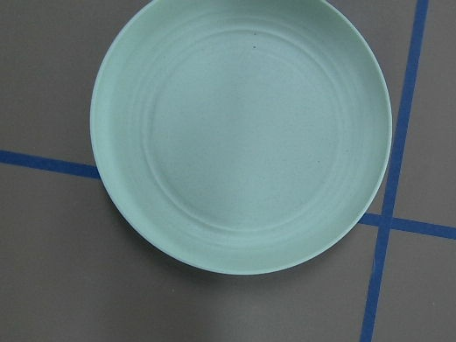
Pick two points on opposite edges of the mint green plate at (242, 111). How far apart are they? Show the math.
Actual size ≈ 22.3 cm
Opposite edges: (92, 136), (389, 136)
Size in pixels = 389 - 92 = 297 px
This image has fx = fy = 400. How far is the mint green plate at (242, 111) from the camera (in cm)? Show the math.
Distance from the camera = focal length * actual size / size in pixels = 400 * 22.3 / 297 = 30.0 cm
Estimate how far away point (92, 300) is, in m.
0.317
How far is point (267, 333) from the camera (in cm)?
32.7
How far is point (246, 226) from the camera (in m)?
0.315
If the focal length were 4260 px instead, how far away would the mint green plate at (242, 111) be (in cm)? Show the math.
Distance from the camera = focal length * actual size / size in pixels = 4260 * 22.3 / 297 = 319.9 cm
